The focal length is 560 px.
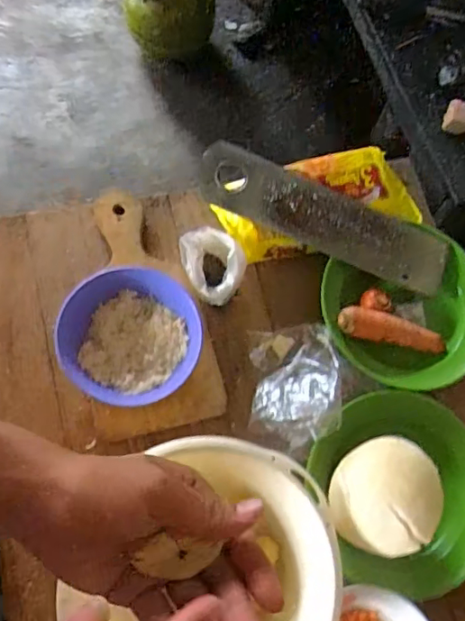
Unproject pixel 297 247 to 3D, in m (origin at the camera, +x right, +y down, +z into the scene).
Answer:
(0.079, -0.076, 0.673)

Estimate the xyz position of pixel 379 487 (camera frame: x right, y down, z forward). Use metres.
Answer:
(0.139, 0.167, 0.520)

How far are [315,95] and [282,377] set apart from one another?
4.141 ft

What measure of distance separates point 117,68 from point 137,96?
9.1cm

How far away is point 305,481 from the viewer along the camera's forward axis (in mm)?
533

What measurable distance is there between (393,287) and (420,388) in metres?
0.128

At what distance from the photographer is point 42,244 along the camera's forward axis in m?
0.652

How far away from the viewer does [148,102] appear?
1633mm

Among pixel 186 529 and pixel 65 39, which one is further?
pixel 65 39

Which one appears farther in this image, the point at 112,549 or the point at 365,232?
the point at 365,232

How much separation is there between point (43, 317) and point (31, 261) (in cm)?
6.6

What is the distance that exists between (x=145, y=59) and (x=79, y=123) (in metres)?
0.277

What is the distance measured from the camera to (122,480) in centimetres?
29.8

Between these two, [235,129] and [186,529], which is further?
[235,129]

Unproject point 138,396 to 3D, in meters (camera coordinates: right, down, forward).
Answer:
(-0.097, 0.088, 0.573)

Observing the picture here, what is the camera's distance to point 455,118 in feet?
3.598

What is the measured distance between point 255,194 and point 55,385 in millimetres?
310

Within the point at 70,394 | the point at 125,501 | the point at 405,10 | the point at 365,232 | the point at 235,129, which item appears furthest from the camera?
the point at 235,129

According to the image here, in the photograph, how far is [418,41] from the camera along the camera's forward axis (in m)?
1.303

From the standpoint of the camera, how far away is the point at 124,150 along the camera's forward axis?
153.2 cm

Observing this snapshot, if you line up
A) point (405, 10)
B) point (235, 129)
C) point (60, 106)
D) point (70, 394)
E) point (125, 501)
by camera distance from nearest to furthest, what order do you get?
1. point (125, 501)
2. point (70, 394)
3. point (405, 10)
4. point (60, 106)
5. point (235, 129)

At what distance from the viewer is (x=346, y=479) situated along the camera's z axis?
552mm

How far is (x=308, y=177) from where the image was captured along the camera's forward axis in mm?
691
